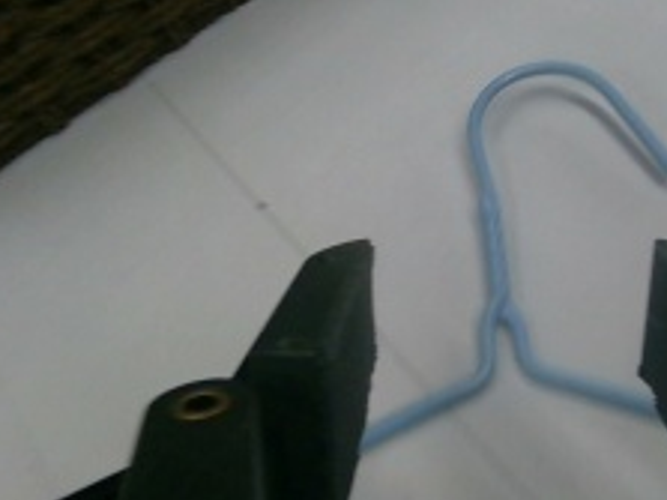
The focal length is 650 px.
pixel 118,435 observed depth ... 192 mm
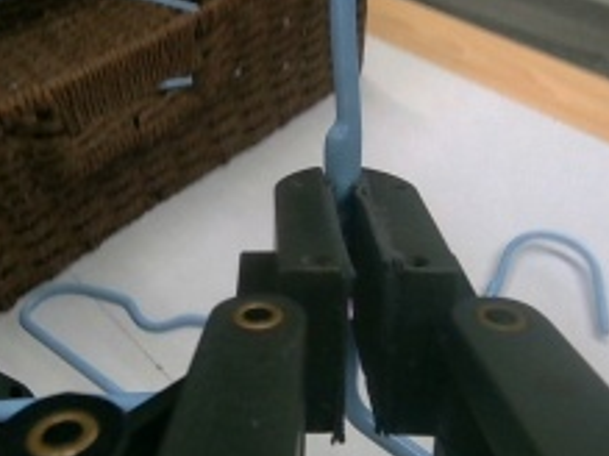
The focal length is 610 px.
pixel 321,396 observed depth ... 81 mm
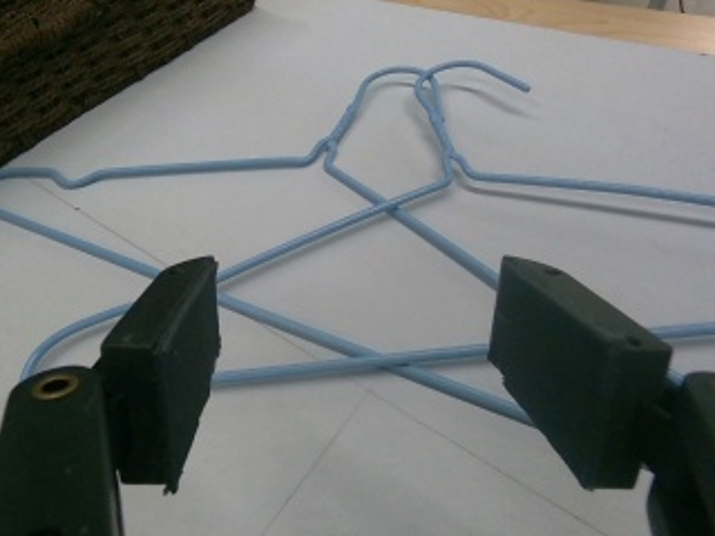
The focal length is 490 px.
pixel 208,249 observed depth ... 239 mm
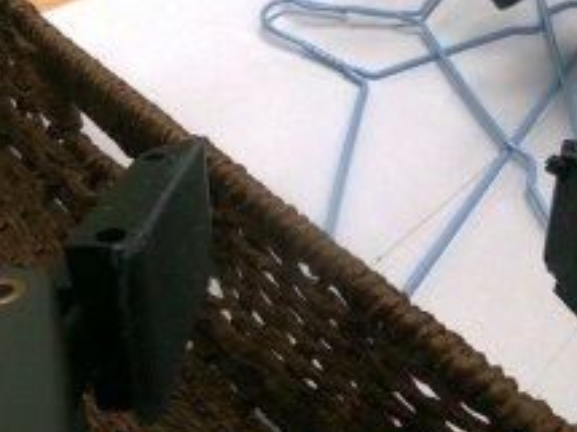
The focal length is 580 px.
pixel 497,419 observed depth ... 121 mm
